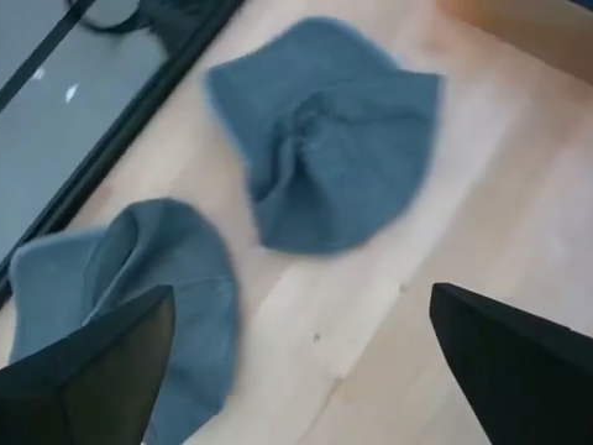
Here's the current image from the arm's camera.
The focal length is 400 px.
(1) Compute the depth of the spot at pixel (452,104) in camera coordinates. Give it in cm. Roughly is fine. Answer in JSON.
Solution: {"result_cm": 40}
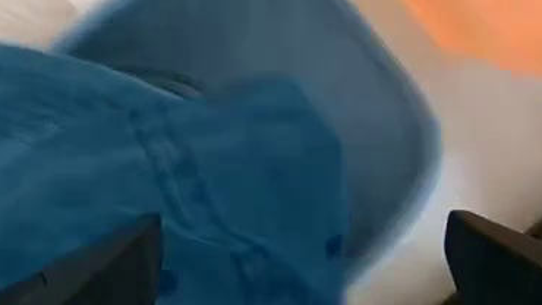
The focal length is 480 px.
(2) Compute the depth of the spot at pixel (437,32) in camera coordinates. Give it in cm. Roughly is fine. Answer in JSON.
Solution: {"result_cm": 24}
